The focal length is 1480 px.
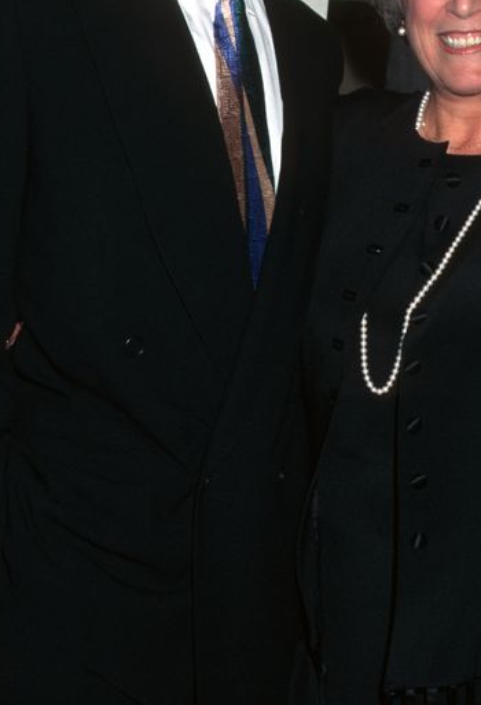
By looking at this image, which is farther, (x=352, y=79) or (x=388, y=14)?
(x=352, y=79)

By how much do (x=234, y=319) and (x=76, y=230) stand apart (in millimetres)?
203

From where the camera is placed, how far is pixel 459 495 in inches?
69.1

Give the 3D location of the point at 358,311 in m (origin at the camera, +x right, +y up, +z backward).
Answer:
(0.15, 0.05, -1.83)

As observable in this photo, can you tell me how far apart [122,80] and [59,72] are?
7 centimetres

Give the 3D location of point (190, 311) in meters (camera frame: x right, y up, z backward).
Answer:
(-0.06, 0.05, -1.63)

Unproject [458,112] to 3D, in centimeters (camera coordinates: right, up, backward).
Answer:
(29, 32, -193)

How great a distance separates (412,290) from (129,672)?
1.87ft

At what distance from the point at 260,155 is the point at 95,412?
14.5 inches

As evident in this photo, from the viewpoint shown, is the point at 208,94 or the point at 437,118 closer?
the point at 208,94

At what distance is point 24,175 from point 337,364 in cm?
46

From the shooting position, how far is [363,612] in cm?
179

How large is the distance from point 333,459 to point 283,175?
349mm

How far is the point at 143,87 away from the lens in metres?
1.62

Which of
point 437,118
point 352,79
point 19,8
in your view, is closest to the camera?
point 19,8

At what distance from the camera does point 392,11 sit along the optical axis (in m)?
1.98

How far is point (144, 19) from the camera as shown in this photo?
1.64 meters

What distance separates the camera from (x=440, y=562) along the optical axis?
1.76m

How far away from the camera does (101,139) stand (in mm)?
1610

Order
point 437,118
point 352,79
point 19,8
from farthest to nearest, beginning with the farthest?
point 352,79
point 437,118
point 19,8

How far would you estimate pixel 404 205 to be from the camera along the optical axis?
6.15 ft

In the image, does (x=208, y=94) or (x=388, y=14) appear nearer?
(x=208, y=94)

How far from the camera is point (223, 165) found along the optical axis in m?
1.64
